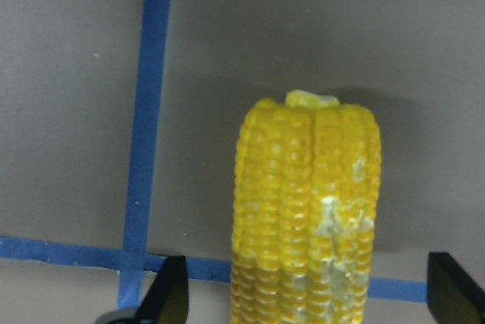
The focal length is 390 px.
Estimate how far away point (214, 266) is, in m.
0.174
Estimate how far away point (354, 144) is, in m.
0.125
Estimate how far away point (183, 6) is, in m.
0.157
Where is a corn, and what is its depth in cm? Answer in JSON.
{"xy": [308, 170], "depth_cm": 12.2}
